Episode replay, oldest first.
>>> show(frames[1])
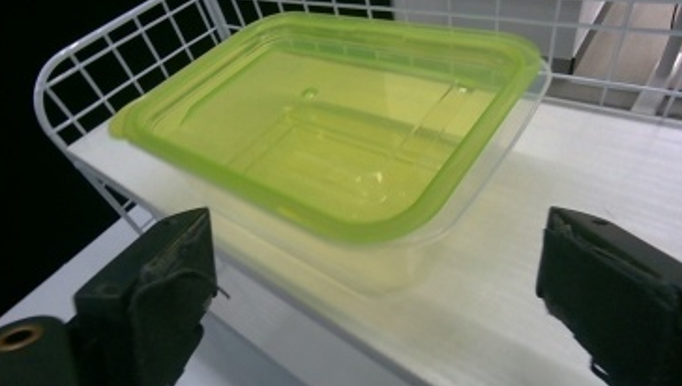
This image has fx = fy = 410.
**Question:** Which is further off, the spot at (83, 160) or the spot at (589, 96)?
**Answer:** The spot at (589, 96)

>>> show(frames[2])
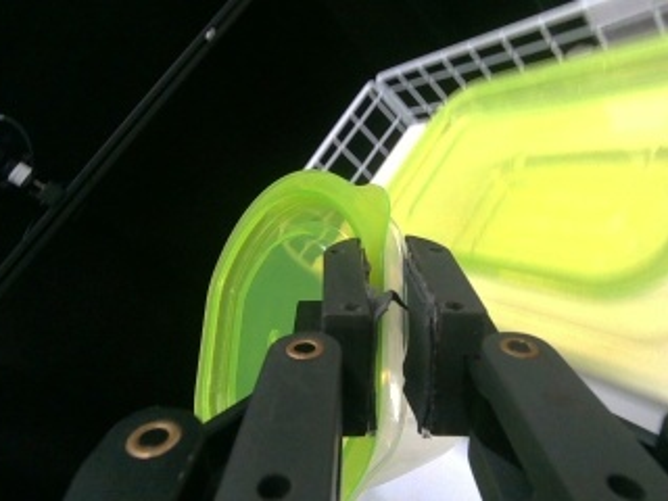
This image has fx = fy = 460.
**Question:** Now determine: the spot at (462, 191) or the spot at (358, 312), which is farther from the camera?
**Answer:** The spot at (462, 191)

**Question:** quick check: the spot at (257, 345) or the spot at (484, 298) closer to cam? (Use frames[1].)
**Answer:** The spot at (484, 298)

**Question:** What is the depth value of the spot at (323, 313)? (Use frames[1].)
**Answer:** 14.6 centimeters

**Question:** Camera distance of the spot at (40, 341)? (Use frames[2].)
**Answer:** 103.1 centimeters

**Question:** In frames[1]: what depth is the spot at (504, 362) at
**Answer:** 12.2 centimeters

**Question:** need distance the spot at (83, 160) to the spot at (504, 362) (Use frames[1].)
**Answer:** 26.6 centimeters

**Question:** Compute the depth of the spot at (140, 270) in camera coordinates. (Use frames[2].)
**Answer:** 111.3 centimeters

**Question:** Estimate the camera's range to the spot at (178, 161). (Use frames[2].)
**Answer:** 111.1 centimeters

